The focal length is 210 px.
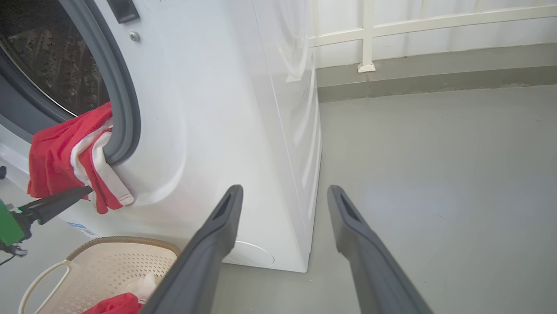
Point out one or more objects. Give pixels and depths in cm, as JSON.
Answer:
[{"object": "washing machine", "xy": [217, 109], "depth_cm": 18.0}, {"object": "grey seal", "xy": [125, 109], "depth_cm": 22.4}]

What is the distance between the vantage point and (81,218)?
1.399ft

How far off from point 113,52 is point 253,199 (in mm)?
201

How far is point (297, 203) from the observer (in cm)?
31.1

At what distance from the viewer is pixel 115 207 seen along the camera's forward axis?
1.057 ft

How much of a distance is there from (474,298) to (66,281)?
0.72 meters

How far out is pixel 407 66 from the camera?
815mm

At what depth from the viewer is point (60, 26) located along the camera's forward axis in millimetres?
422

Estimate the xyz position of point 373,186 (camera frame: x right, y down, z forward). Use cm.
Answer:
(23.4, 7.5, 52.8)

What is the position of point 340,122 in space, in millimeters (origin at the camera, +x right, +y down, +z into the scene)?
(215, -118, 751)

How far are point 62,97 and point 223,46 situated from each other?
503 millimetres

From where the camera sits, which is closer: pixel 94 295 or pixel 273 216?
pixel 273 216

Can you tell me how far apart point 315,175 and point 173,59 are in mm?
389

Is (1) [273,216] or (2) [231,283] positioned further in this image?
(2) [231,283]

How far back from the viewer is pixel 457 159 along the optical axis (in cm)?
53.0

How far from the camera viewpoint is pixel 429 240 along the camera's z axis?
1.337 ft

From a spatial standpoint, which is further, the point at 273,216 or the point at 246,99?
the point at 273,216

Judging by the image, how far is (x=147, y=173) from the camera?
0.969ft
